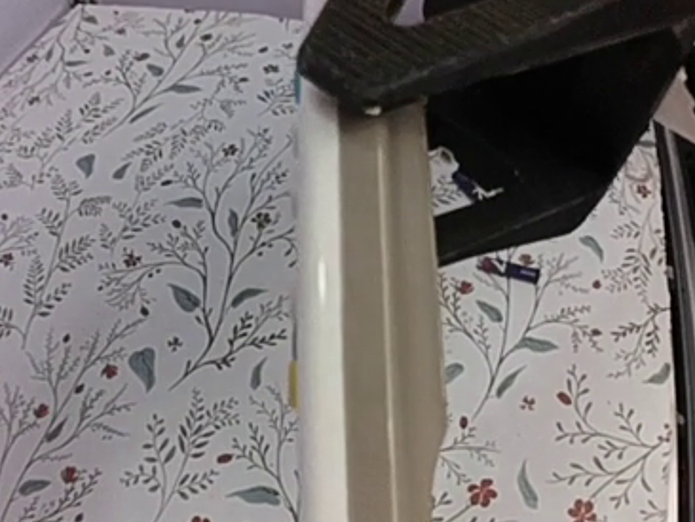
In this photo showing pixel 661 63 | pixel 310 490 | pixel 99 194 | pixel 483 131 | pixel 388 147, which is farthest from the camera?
pixel 99 194

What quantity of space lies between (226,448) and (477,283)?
0.211 meters

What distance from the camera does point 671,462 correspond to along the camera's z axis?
37.0 centimetres

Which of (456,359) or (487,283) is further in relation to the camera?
(487,283)

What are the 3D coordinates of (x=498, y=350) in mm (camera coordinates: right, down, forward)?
(102, 61, 428)

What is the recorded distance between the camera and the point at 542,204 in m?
0.156

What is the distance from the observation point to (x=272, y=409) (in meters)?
0.402

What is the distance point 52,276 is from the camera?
18.51 inches

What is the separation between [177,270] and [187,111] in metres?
0.195

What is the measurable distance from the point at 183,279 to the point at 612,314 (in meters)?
0.315

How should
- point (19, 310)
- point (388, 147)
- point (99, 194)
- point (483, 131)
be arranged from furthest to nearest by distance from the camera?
point (99, 194), point (19, 310), point (483, 131), point (388, 147)

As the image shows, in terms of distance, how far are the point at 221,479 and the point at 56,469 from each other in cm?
11.0

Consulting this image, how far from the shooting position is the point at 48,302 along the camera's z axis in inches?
17.92

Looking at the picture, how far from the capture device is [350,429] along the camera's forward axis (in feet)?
0.261

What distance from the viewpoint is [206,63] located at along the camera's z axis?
0.646 metres

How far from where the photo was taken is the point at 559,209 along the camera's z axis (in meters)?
0.156

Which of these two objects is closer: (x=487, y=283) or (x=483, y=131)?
(x=483, y=131)

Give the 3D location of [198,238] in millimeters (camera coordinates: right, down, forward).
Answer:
(-115, -18, 493)

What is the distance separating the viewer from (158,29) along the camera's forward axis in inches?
27.44

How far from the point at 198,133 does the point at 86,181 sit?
11.0cm

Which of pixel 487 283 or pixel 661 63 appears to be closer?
pixel 661 63

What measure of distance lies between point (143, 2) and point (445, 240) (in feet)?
2.611

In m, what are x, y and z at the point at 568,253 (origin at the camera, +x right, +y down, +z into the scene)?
(0.170, -0.006, 0.479)
